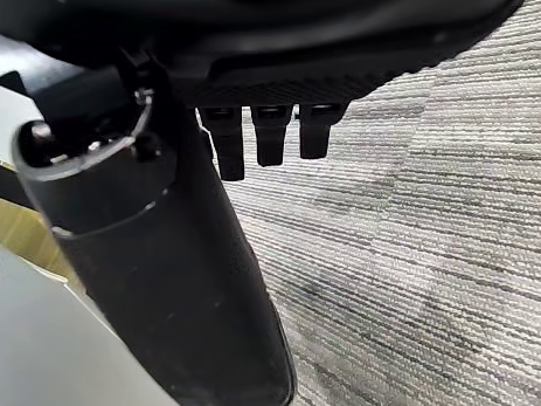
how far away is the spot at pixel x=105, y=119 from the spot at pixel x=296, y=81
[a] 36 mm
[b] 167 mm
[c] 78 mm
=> a
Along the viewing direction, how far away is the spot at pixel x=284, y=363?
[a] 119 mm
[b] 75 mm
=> a
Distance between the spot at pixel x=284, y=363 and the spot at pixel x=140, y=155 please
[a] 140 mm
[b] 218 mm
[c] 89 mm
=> c
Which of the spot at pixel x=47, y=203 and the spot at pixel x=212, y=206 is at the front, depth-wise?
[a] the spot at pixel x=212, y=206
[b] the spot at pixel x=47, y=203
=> b
